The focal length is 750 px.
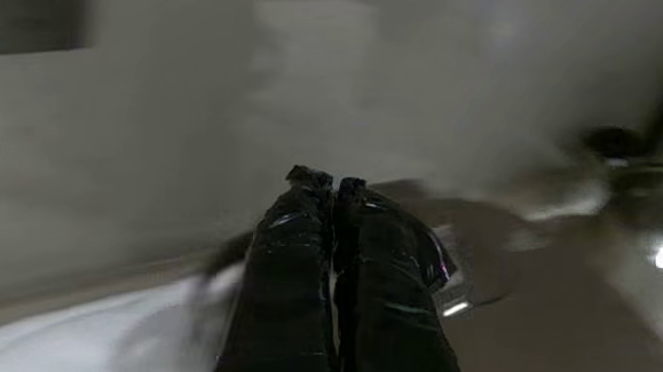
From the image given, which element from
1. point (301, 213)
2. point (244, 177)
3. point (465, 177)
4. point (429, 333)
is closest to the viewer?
point (429, 333)

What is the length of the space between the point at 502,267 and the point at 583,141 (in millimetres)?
484

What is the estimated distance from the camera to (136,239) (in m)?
0.640

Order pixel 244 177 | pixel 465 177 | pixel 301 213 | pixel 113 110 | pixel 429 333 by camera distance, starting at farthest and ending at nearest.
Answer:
pixel 465 177
pixel 244 177
pixel 113 110
pixel 301 213
pixel 429 333

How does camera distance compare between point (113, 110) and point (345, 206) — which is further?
point (113, 110)

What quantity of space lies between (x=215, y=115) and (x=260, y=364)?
20.75 inches

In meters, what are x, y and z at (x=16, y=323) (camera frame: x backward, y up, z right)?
(-0.574, -0.111, -0.255)

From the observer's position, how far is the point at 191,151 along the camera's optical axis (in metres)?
0.617

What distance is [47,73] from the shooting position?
50.4 centimetres

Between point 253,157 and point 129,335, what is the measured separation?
188 millimetres

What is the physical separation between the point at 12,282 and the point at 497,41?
497mm

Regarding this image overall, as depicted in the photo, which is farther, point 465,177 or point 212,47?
point 465,177

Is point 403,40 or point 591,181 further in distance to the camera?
point 591,181

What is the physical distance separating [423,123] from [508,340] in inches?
14.31

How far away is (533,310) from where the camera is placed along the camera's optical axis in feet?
1.488

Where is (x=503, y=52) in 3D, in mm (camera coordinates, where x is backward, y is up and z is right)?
(-761, 127, 165)

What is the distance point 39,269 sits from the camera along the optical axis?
60.0 centimetres

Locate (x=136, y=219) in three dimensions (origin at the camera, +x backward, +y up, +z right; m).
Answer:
(-0.628, -0.029, -0.167)

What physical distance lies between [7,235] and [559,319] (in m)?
0.407

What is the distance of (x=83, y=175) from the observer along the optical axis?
570 millimetres

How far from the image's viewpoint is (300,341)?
0.320 feet

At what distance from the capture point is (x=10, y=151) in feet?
1.715

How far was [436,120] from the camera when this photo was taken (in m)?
0.768
